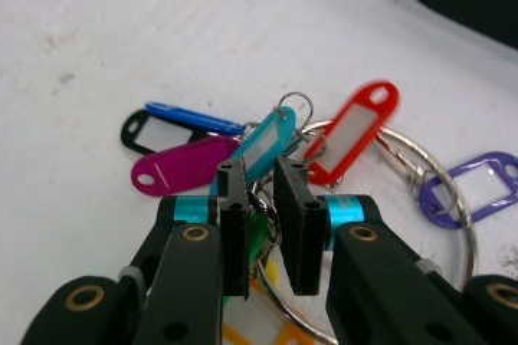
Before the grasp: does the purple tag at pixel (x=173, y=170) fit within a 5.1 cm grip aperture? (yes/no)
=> yes
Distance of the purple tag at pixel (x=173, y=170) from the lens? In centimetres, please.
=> 13.9 cm
